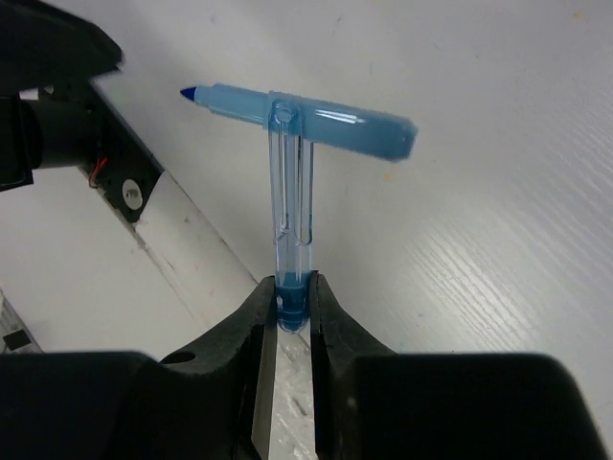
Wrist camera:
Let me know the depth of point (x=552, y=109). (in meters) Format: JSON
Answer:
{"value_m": 0.177}
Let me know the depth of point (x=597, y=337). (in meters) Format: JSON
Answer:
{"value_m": 0.192}
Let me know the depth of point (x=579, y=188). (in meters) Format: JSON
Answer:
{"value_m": 0.180}
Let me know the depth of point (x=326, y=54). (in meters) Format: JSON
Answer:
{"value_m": 0.230}
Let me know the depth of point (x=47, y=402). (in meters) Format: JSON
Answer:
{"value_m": 0.032}
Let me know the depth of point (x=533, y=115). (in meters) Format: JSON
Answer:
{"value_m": 0.182}
